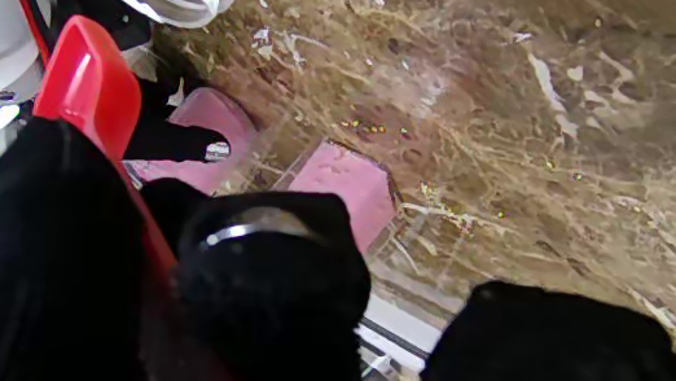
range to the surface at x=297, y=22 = 0.33 m
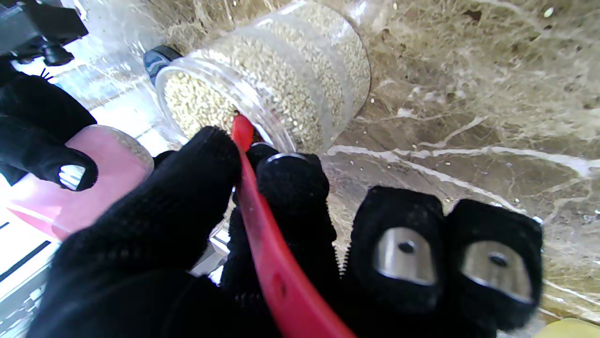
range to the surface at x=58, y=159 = 0.15 m
